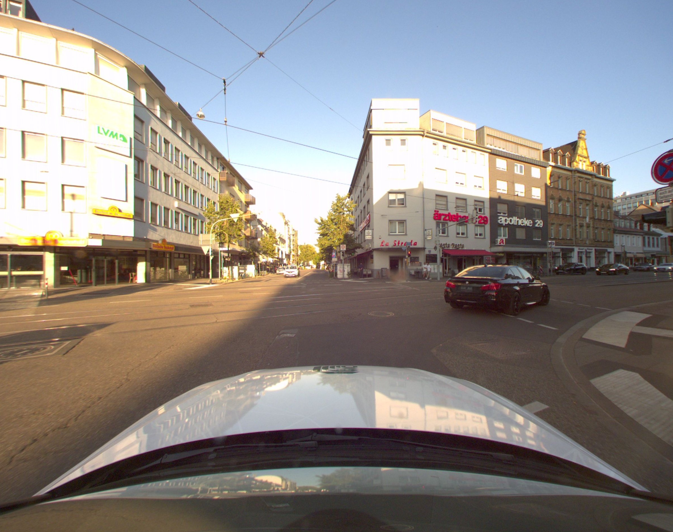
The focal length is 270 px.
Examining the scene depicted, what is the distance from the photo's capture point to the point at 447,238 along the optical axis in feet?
105

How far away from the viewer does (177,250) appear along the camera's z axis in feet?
75.7

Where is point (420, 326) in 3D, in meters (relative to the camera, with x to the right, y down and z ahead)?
(1.98, 1.41, 6.50)

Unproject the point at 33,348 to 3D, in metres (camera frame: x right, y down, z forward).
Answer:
(-5.38, 1.46, 4.78)

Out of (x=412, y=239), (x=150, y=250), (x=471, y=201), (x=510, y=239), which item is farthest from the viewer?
(x=510, y=239)

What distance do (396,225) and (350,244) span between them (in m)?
5.91

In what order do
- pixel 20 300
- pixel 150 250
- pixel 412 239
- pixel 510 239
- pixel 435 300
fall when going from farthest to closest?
pixel 510 239
pixel 412 239
pixel 150 250
pixel 20 300
pixel 435 300

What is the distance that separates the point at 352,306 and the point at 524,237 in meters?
38.9

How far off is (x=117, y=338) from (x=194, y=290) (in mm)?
13970

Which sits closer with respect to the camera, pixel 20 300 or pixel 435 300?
pixel 435 300

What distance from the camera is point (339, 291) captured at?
15.3 meters

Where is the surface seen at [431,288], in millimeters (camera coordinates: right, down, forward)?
(5832, 1336, 16843)

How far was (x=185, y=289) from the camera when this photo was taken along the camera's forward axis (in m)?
19.0

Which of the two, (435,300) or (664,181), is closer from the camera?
(664,181)

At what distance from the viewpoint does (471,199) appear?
33.9 metres

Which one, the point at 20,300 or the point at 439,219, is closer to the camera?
the point at 20,300

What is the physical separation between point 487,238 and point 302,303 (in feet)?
107

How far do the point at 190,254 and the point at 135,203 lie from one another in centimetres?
903

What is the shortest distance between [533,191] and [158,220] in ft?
154

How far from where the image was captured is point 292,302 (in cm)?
1092

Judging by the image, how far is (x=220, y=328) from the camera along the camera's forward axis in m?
6.29

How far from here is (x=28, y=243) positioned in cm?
1525

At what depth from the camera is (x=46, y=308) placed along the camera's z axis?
10.2 metres
